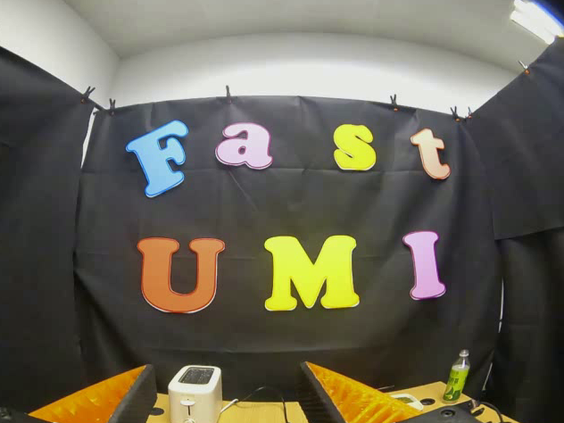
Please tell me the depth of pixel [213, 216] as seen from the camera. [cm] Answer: 103.0
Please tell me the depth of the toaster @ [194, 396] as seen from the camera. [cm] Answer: 51.6
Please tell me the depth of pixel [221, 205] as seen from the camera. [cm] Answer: 105.0
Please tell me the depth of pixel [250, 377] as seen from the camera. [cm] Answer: 82.7
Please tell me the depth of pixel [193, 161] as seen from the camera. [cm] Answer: 110.1
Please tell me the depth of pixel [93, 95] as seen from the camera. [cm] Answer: 111.5
